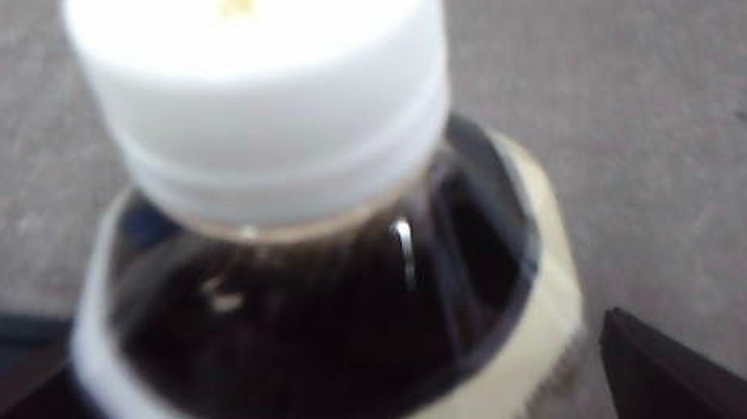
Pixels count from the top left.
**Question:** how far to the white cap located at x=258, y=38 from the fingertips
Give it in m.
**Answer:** My estimate: 0.079 m.

